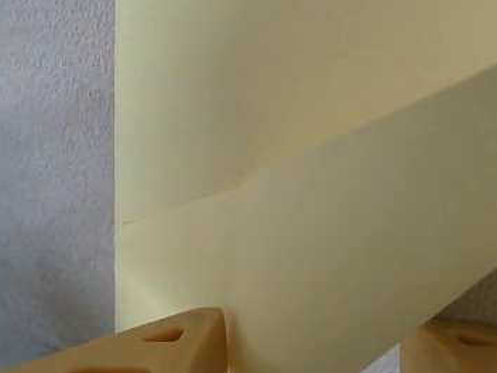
Q1. What vertical correction in the tool frame aligns the tool tip with the paper @ x=362, y=106, in centimetres?
A1. 4.3 up

Q2. Is the paper @ x=362, y=106 left or right of the gripper, and by how much, in centimetres?
A2. 0.4 right

